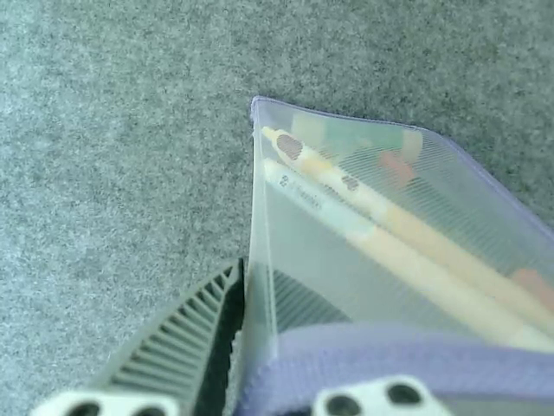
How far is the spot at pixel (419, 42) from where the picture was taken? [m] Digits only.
0.26

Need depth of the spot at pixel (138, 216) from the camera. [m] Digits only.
0.26

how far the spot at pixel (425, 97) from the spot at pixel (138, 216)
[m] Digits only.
0.21

